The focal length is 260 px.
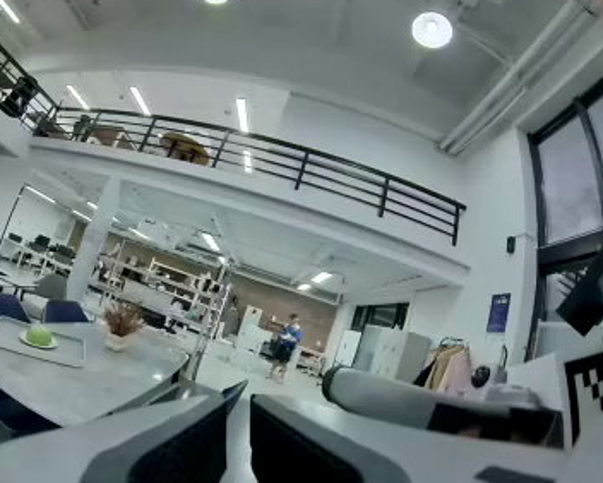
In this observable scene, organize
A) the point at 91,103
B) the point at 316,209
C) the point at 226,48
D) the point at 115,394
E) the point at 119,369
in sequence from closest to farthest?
1. the point at 115,394
2. the point at 119,369
3. the point at 316,209
4. the point at 226,48
5. the point at 91,103

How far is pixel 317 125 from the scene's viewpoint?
4206 mm

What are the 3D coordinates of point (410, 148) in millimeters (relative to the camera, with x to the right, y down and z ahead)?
(1859, -1573, 4339)

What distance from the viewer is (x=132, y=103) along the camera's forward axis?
5.94m

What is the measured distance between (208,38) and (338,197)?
382.6cm

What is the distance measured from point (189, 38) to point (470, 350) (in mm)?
6482

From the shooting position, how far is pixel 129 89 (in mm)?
5488

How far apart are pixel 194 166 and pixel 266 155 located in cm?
117.1

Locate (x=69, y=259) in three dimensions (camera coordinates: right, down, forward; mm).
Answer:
(-6486, 346, 5440)

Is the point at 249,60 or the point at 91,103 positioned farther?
the point at 91,103

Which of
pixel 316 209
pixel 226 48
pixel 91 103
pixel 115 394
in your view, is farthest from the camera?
pixel 91 103

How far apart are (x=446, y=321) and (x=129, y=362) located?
3990mm

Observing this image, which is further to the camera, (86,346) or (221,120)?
(221,120)

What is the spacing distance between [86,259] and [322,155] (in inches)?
147.45

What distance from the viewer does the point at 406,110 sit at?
427.9 cm

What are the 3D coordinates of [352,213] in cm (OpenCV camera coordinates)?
(65.4, -36.7, 342.2)

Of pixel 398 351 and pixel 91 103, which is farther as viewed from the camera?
pixel 91 103

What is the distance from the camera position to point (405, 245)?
353.5cm

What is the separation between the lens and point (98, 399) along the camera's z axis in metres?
0.52

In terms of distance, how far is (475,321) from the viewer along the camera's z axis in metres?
3.03

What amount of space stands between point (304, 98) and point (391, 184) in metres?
2.06

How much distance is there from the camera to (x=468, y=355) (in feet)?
8.23

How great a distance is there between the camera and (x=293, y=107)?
425.3 centimetres
